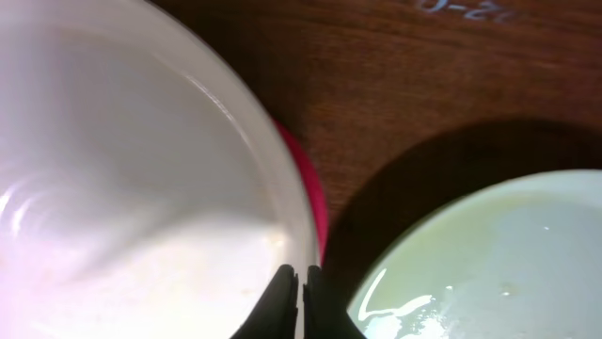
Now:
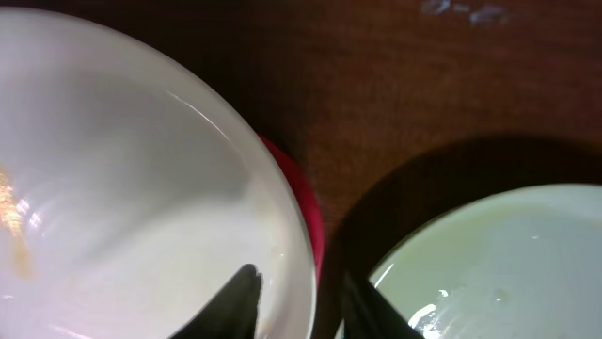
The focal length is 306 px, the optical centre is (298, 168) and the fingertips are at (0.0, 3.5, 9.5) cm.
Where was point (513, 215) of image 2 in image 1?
[523, 204]
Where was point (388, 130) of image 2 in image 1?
[397, 110]
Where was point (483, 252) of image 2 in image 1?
[490, 244]
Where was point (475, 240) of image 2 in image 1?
[483, 231]
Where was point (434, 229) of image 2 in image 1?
[441, 218]
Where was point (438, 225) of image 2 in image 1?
[446, 214]
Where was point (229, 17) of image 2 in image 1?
out of view
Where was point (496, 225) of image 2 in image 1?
[505, 215]
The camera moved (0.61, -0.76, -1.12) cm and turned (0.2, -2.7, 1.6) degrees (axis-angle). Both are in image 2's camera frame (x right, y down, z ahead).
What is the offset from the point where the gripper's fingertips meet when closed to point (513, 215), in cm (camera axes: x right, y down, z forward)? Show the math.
In image 1: (523, 204)
Lens distortion: small
With the camera's turn undone = (523, 204) rotated by (-0.2, 2.7, -1.6) degrees = (547, 200)
Disparity in x = 547 - 513 = 34 px
Pixels from centre = 547 - 298 = 249 px
Depth = (focal length * move right - pixels from centre * move ahead) / disparity = (306 * 0.61 - 249 * (-1.12)) / 34 = (186.66 - (-278.88)) / 34 = 465.54 / 34 = 13.7 cm
Right of the camera = (x - centre x) * depth / focal length = (513 - 298) * 13.7 / 306 = 9.6 cm
Down from the camera = (y - centre y) * depth / focal length = (215 - 168) * 13.7 / 306 = 2.1 cm
From the fingertips = (right, down, depth) - fingertips = (9.6, 2.1, 13.7) - (0.0, 3.5, 9.5) = (9.6, -1.4, 4.2) cm
Would closing now pinch that exact spot? no
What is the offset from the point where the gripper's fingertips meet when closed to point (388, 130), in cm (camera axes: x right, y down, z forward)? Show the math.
In image 1: (397, 110)
Lens distortion: small
With the camera's turn undone = (397, 110) rotated by (-0.2, 2.7, -1.6) degrees = (411, 107)
Disparity in x = 411 - 388 = 23 px
Pixels from centre = 411 - 298 = 113 px
Depth = (focal length * move right - pixels from centre * move ahead) / disparity = (306 * 0.61 - 113 * (-1.12)) / 23 = (186.66 - (-126.56)) / 23 = 313.22 / 23 = 13.6 cm
Right of the camera = (x - centre x) * depth / focal length = (388 - 298) * 13.6 / 306 = 4.0 cm
Down from the camera = (y - centre y) * depth / focal length = (130 - 168) * 13.6 / 306 = -1.7 cm
From the fingertips = (right, down, depth) - fingertips = (4.0, -1.7, 13.6) - (0.0, 3.5, 9.5) = (4.0, -5.2, 4.1) cm
Would closing now pinch that exact spot? no
